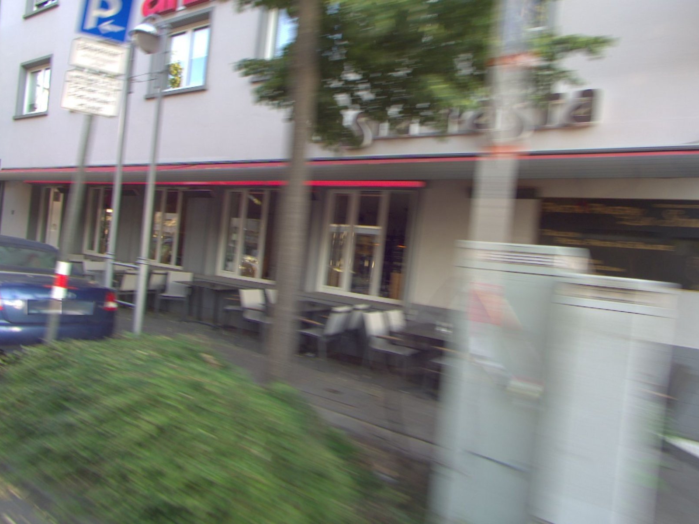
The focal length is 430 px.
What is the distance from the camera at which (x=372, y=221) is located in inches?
574

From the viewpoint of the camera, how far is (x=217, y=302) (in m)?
7.99

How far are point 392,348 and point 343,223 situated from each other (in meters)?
7.86

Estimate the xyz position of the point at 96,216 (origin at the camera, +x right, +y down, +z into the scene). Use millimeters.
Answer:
(-6905, -1179, 11802)

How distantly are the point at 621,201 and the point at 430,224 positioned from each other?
2.43m

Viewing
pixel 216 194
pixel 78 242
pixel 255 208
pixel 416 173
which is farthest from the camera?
pixel 255 208

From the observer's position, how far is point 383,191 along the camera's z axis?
23.4 ft

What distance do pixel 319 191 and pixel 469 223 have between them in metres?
2.67

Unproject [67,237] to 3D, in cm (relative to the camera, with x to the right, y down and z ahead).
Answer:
(-755, -62, 1157)

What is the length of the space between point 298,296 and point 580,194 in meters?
4.06

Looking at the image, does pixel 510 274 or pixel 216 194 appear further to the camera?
pixel 216 194

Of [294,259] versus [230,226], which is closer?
[294,259]

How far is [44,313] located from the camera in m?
4.31

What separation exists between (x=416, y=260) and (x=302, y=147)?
3.54 m

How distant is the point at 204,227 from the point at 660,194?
766cm

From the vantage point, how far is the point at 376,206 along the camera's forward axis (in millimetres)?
12387

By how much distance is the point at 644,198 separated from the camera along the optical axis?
5.15 m

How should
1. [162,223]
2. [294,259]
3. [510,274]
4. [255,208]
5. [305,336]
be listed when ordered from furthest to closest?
[255,208] → [162,223] → [305,336] → [294,259] → [510,274]

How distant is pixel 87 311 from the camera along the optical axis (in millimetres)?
4730

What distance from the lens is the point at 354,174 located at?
16.0ft

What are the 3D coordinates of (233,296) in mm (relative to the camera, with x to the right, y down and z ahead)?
(-2271, 647, 8415)

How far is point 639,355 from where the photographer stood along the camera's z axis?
1761 millimetres

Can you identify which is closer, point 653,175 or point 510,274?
point 510,274
